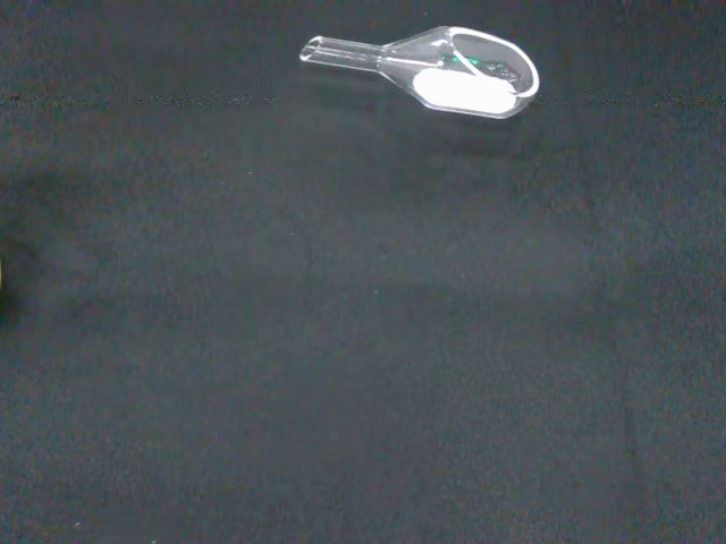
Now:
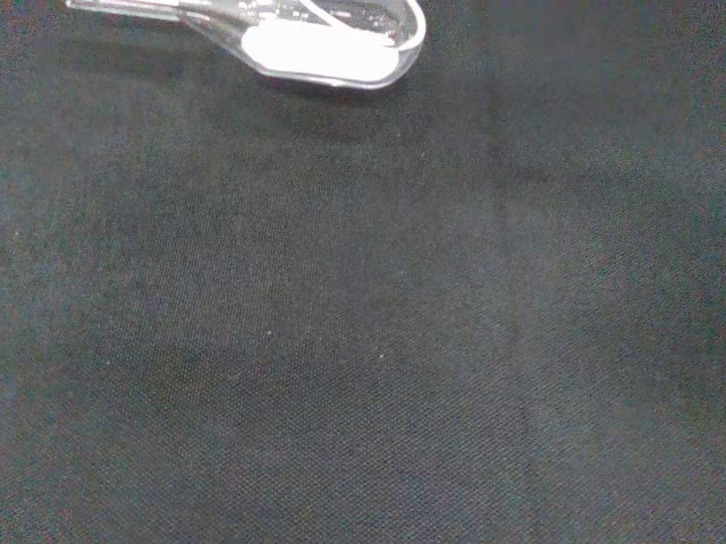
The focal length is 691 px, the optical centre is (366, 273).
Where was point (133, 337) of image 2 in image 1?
[384, 276]
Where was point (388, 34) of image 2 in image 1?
[510, 82]
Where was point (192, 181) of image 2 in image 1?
[398, 181]
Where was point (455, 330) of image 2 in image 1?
[568, 275]
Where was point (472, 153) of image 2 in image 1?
[568, 164]
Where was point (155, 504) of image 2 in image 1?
[417, 365]
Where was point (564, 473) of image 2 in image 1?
[634, 353]
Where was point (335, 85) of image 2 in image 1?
[477, 117]
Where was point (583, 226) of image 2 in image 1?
[639, 213]
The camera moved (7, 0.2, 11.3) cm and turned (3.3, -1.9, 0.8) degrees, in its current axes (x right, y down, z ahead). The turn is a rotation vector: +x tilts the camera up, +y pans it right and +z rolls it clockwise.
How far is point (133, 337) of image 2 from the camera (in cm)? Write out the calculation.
Same point in image 1: (384, 276)
Lens distortion: small
With the camera's turn undone = (384, 276) rotated by (-3.3, 1.9, -0.8) degrees = (407, 315)
Disparity in x = 407 − 133 = 274 px
Pixels from centre = 407 − 366 = 41 px
Depth = (focal length × move right − pixels from centre × move ahead) ÷ disparity = (691 × 7 − 41 × 11.3) ÷ 274 = (4837 − 463.3) ÷ 274 = 4373.7 ÷ 274 = 16.0 cm
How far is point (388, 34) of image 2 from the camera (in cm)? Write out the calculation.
Same point in image 1: (510, 82)
Lens distortion: small
With the camera's turn undone = (510, 82) rotated by (-3.3, 1.9, -0.8) degrees = (529, 121)
Disparity in x = 529 − 388 = 141 px
Pixels from centre = 529 − 366 = 163 px
Depth = (focal length × move right − pixels from centre × move ahead) ÷ disparity = (691 × 7 − 163 × 11.3) ÷ 141 = (4837 − 1841.9) ÷ 141 = 2995.1 ÷ 141 = 21.2 cm
